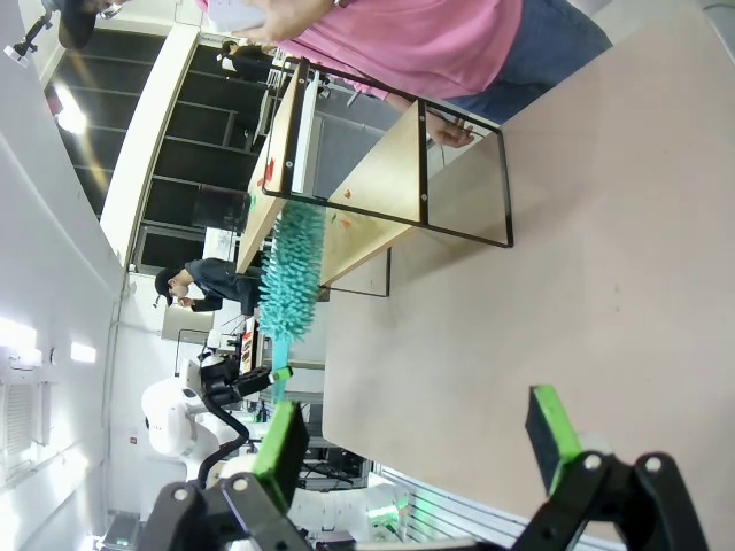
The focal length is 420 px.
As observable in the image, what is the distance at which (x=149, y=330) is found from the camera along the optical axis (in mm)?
4195

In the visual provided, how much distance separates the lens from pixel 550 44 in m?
0.571

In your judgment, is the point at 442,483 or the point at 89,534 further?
the point at 89,534

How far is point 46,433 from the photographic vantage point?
7.992ft

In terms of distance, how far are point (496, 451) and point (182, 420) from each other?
0.620 meters

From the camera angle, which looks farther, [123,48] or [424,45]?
[123,48]

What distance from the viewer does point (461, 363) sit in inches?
25.14

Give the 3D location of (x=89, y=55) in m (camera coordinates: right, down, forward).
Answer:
(-3.930, -3.154, 4.164)

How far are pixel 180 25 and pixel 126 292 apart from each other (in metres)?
3.689

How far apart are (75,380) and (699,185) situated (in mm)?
4304

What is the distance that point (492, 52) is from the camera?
59.1cm

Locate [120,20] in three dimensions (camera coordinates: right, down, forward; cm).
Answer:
(-347.1, -361.4, 411.6)

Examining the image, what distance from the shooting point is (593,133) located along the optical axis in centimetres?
44.9

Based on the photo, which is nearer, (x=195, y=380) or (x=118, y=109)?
(x=195, y=380)

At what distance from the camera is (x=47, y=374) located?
254.2 centimetres

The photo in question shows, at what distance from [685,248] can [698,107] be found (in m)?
0.154

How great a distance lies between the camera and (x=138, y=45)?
441.9 cm
